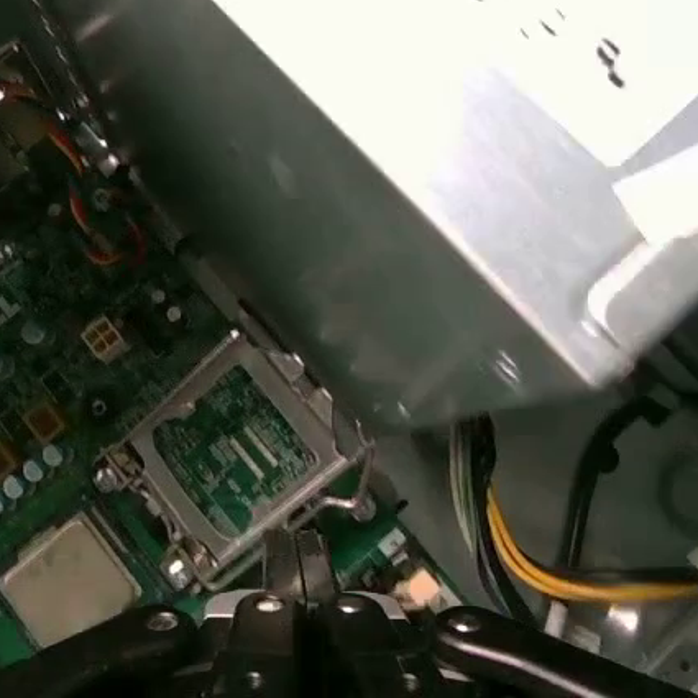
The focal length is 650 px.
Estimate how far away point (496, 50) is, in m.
0.07
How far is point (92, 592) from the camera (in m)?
0.19
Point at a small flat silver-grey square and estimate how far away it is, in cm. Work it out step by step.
Position in the image: (68, 580)
Edge pixels: (16, 616), (115, 552)
Apparent span = sqrt((115 - 16)^2 + (616 - 552)^2) = 118 px
Physical span ≈ 3.4 cm
Depth = focal length * physical span / apparent span = 650 * 3.4 / 118 = 18.7 cm
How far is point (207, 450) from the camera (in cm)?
20.3
